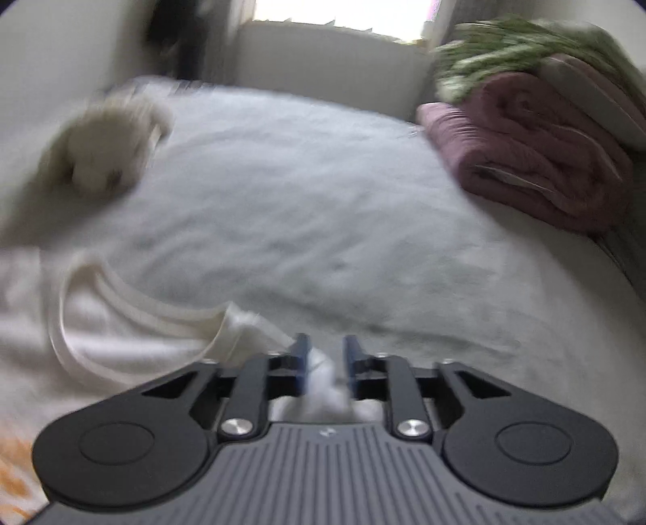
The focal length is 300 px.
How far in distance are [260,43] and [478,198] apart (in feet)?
7.193

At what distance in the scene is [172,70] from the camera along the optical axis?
5.969 ft

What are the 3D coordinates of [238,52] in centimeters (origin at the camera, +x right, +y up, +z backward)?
(-67.9, 169.5, -183.8)

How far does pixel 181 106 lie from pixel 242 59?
5.350ft

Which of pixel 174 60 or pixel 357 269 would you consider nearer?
pixel 357 269

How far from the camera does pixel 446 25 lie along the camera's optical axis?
138.9cm

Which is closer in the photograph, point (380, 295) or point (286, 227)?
point (380, 295)

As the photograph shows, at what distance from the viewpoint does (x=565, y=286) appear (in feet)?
1.050

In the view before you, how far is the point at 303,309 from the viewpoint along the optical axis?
0.735 feet

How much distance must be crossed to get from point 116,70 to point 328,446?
8.070ft

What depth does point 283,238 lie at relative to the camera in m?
0.291

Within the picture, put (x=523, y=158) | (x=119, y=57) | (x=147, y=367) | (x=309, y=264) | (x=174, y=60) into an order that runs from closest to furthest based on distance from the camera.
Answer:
(x=147, y=367)
(x=309, y=264)
(x=523, y=158)
(x=119, y=57)
(x=174, y=60)

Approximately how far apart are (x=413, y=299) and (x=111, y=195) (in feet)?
1.215

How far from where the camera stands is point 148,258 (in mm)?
230

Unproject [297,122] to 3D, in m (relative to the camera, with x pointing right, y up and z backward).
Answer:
(-0.071, 0.378, -0.714)

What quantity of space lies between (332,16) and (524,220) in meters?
2.235

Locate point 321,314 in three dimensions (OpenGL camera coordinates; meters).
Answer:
(-0.002, -0.035, -0.223)

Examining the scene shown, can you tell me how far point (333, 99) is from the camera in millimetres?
1977

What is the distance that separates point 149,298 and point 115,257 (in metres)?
0.068

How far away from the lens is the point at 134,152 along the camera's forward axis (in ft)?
1.031

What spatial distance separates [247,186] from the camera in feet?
1.200

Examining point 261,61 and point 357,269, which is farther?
point 261,61

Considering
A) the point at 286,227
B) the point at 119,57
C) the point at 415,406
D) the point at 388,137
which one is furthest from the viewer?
the point at 119,57
